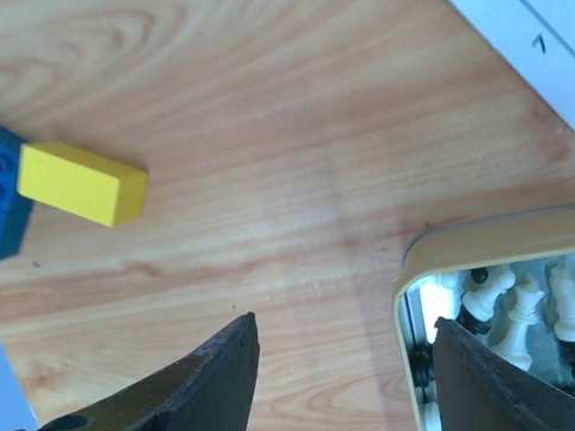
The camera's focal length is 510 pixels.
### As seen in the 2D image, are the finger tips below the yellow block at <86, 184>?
yes

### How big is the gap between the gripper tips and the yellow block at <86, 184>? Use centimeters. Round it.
16 cm

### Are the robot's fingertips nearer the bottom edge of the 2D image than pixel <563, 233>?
yes

